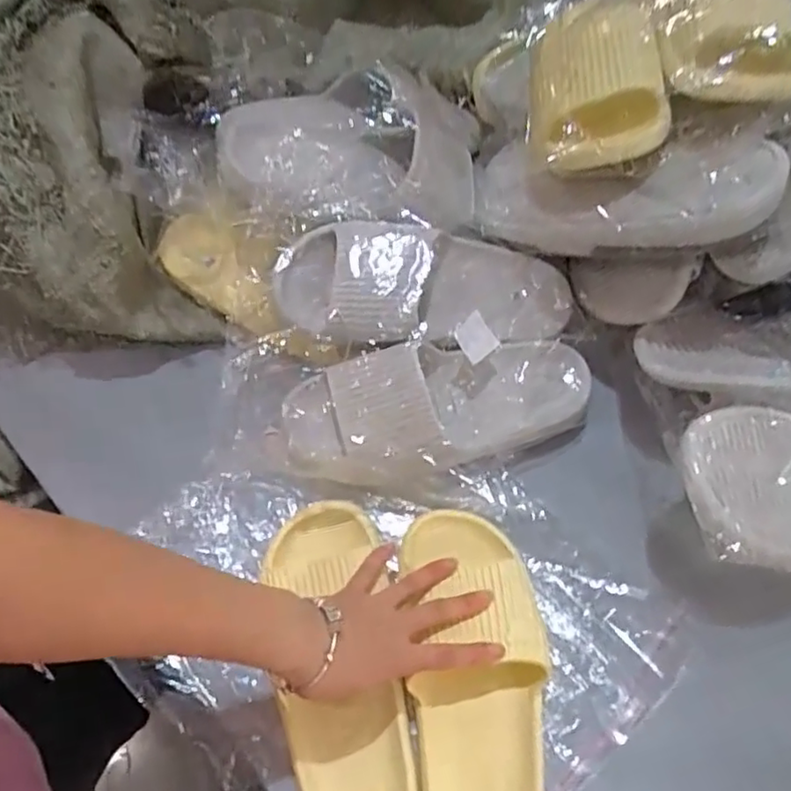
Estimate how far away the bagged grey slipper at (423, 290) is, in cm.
53.3
